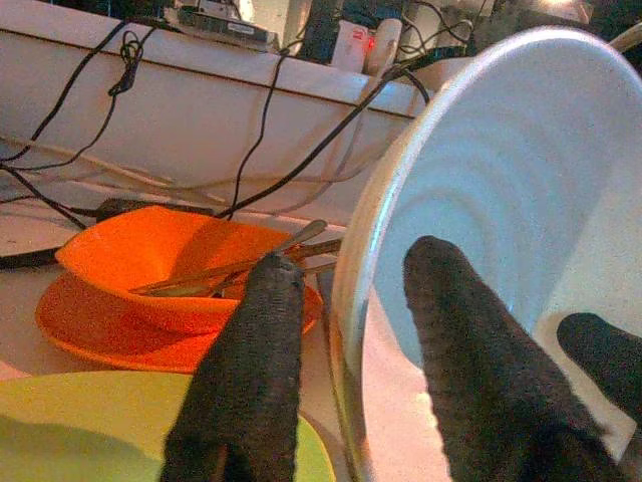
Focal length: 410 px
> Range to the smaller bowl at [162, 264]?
0.390 m.
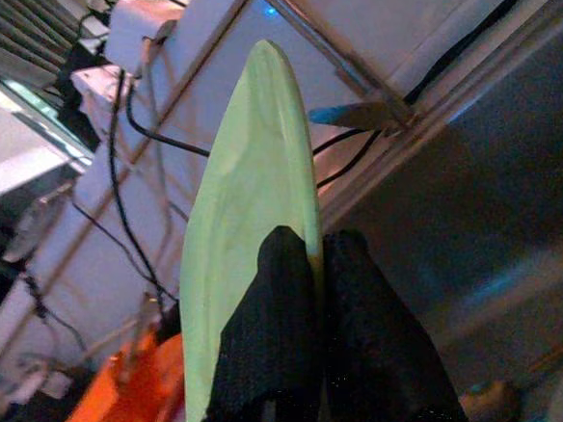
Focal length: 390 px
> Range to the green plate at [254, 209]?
0.170 m.
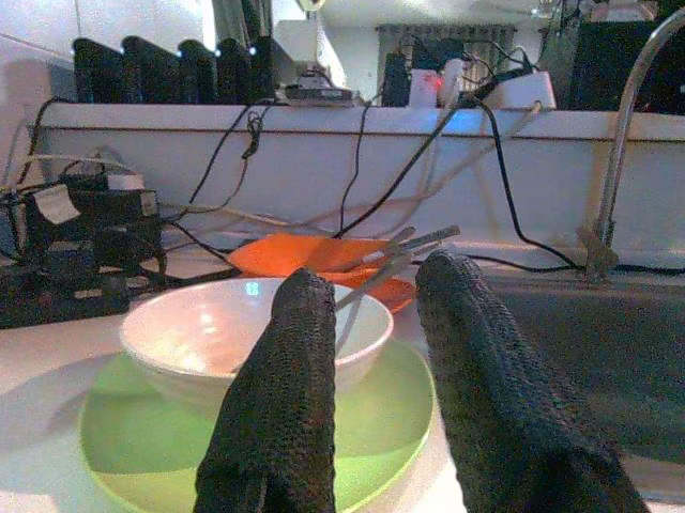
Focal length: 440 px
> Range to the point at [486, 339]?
0.070 m.
